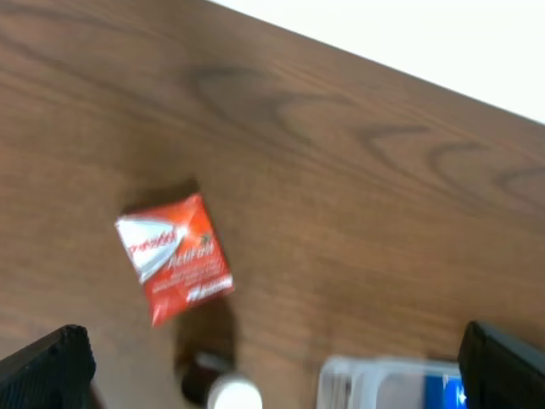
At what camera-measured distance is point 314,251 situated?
0.392 meters

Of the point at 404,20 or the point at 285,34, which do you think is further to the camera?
the point at 285,34

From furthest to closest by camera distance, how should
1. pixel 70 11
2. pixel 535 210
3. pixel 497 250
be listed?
pixel 535 210 > pixel 497 250 > pixel 70 11

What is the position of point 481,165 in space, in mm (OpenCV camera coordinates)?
(260, -48, 496)

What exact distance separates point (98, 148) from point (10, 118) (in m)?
0.074

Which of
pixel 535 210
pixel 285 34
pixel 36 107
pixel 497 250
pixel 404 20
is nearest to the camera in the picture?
pixel 36 107

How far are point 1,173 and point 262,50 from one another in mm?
275

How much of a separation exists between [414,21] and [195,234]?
0.305 metres

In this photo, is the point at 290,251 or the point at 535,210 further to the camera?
the point at 535,210

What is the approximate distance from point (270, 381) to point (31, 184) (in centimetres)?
26.2

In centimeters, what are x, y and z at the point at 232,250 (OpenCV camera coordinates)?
(-3.7, 4.2, 36.5)

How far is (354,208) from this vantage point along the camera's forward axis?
41.9 cm

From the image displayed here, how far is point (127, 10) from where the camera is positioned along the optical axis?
1.267 ft

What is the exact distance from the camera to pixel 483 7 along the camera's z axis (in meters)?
0.370

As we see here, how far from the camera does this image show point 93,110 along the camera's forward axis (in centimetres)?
35.3

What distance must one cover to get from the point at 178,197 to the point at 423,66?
323mm

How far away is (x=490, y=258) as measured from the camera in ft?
1.527

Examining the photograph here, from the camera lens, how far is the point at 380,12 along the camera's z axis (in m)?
0.398

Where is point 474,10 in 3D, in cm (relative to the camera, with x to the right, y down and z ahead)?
(19.1, -18.3, 37.5)

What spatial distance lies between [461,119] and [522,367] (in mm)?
489

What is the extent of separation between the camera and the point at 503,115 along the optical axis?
53.0cm

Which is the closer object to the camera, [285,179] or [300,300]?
[300,300]

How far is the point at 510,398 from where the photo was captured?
0.256 ft
